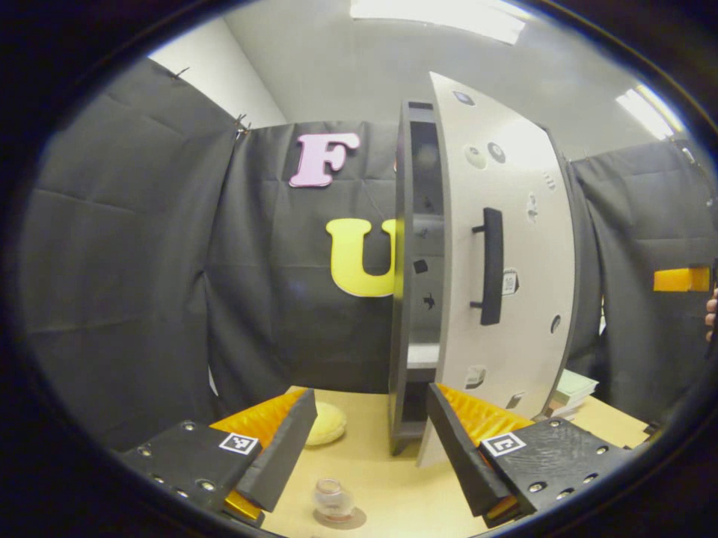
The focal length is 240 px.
(1) From pixel (227, 227), how far is pixel (382, 431)?
[A] 1002 millimetres [B] 1788 millimetres
Solution: A
(2) From pixel (288, 210), how far is pixel (206, 247)?
[A] 382 millimetres [B] 180 millimetres [C] 263 millimetres
Solution: A
(3) From pixel (222, 137), how far is pixel (283, 288)?
[A] 1803 millimetres [B] 3745 millimetres [C] 868 millimetres
Solution: C
(4) What's the z-distance of pixel (338, 96) from the camera?
[A] 6004 millimetres [B] 1020 millimetres [C] 3326 millimetres [D] 1842 millimetres
Solution: D
